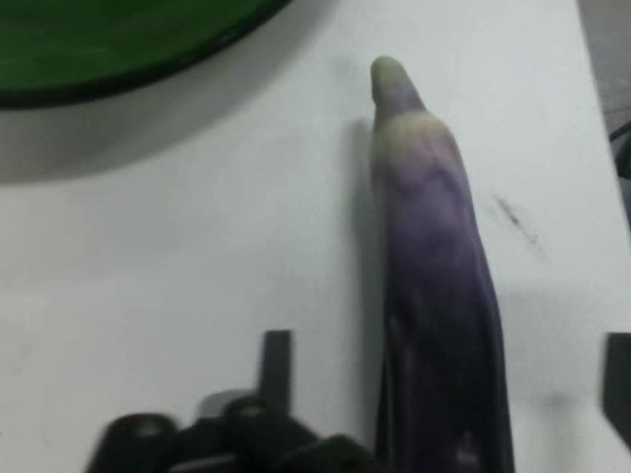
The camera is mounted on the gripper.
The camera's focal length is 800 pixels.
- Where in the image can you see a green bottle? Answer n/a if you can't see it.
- n/a
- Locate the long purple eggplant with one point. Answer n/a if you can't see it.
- (438, 292)
